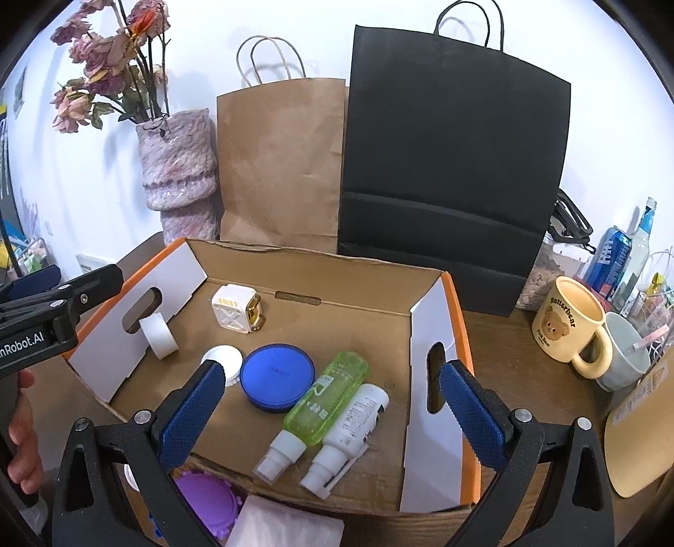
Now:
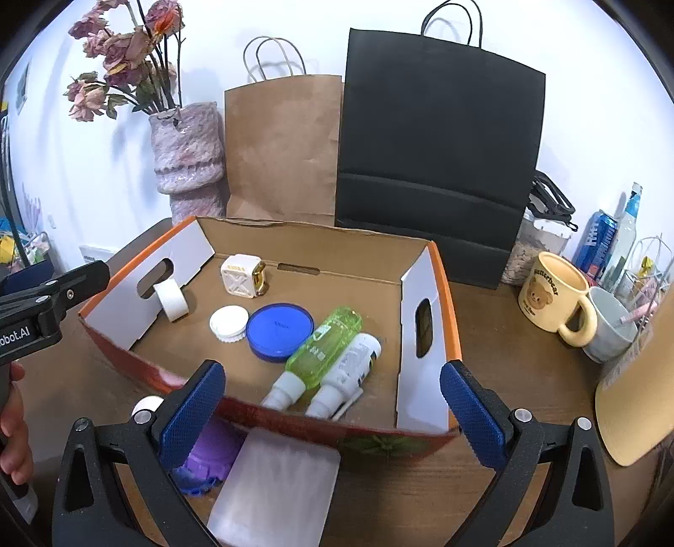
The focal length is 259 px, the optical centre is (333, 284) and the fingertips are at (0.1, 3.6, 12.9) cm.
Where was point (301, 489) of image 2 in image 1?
out of view
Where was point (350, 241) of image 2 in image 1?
[355, 270]
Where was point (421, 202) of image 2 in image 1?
[435, 225]
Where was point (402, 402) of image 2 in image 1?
[410, 459]
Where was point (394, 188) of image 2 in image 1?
[404, 210]
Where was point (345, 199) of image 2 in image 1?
[350, 221]
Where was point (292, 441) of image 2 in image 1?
[291, 509]
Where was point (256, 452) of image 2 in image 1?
[255, 518]
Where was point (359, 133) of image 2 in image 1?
[366, 146]
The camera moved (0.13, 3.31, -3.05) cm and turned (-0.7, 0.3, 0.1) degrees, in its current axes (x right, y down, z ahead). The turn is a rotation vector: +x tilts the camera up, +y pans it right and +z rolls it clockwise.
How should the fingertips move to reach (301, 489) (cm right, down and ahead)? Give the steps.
Match in image 1: out of view, so can't triangulate
Depth by eye ≈ 11.0 cm
Right of the camera ≈ -1.8 cm
Down from the camera ≈ 11.4 cm
From the fingertips = (right, down, depth) − fingertips = (-1.8, 11.4, 11.0) − (0.1, 3.6, 12.9) = (-1.9, 7.8, -1.9) cm
Would the fingertips close on that exact spot? no
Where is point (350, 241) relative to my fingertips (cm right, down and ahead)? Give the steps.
Match in image 1: (355, 270)
Lens distortion: small
With the camera's turn undone = (355, 270) rotated by (0.7, -0.3, -0.1) degrees = (354, 267)
Parallax in y = 267 − 241 = 26 px
Pixels from centre = 267 − 284 = -17 px
Depth = (focal length × move down − pixels from centre × move ahead) / parallax = (259 × 3.31 − (-17) × (-3.05)) / 26 = (857.29 − 51.85) / 26 = 805.44 / 26 = 31.0 cm
Right of the camera = (x − centre x) × depth / focal length = (350 − 333) × 31.0 / 259 = 2.0 cm
Down from the camera = (y − centre y) × depth / focal length = (241 − 284) × 31.0 / 259 = -5.1 cm
From the fingertips = (right, down, depth) − fingertips = (2.0, -5.1, 31.0) − (0.1, 3.6, 12.9) = (1.9, -8.7, 18.1) cm
Would the fingertips close on that exact spot? no
